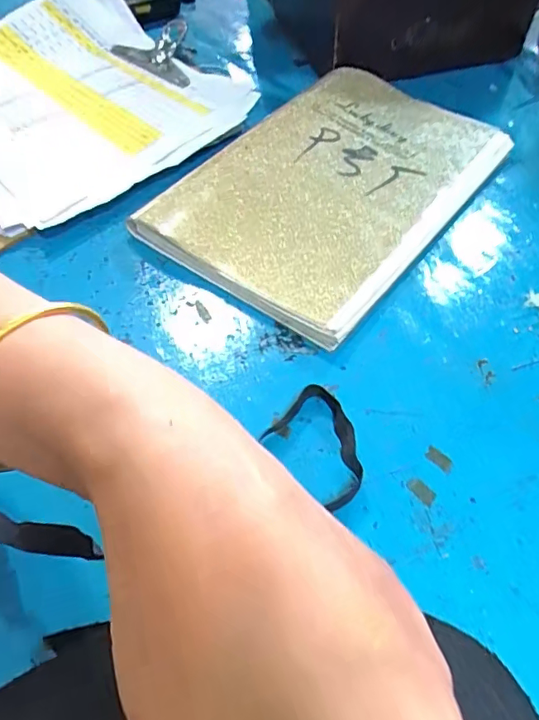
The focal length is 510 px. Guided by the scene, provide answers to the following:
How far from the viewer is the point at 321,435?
0.892 feet

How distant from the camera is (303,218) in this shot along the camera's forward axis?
1.153ft

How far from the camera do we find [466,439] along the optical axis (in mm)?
269

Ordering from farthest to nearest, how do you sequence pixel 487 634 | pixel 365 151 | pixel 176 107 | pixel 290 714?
pixel 176 107 → pixel 365 151 → pixel 487 634 → pixel 290 714

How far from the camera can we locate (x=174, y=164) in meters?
0.41

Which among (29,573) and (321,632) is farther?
(29,573)

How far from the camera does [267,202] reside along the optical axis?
1.173 feet

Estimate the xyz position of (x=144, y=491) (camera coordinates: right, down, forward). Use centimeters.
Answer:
(-2.6, 2.7, 10.5)

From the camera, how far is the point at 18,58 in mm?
502

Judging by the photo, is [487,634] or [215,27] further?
[215,27]

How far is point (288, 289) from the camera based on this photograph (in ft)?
1.03

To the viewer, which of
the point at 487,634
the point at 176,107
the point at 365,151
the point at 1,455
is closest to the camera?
the point at 1,455

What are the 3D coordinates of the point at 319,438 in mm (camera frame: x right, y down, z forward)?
(27, 42, 271)

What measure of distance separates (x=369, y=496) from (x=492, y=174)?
0.28 metres

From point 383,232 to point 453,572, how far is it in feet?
0.72

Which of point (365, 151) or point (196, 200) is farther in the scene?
point (365, 151)

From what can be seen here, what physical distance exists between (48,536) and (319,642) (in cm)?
16.5

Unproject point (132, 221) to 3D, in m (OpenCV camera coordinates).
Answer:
(-0.095, -0.096, 0.353)

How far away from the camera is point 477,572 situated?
23.0 cm

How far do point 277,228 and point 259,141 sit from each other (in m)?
0.10

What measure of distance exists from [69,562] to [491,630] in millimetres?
192

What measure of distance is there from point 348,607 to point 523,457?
194 millimetres

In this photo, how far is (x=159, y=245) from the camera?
0.35m
